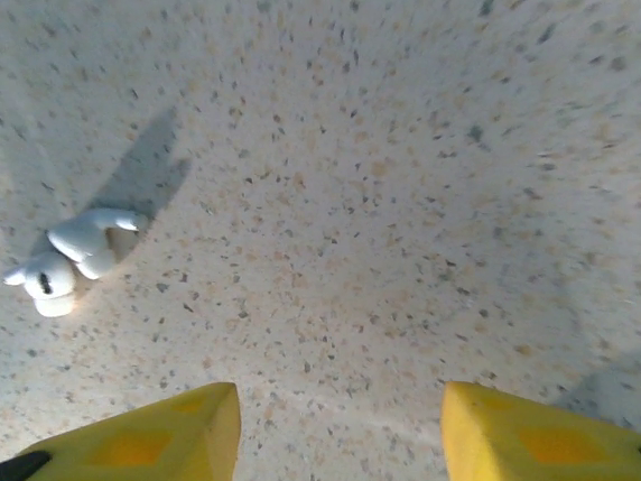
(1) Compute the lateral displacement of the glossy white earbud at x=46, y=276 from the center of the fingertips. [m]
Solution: Approximately 0.099 m to the left.
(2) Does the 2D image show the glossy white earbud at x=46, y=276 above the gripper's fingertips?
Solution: Yes.
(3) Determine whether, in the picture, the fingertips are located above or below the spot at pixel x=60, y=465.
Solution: The fingertips appear above the spot at pixel x=60, y=465 in the picture.
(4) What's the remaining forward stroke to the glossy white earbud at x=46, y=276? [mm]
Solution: Around 58 mm to go.
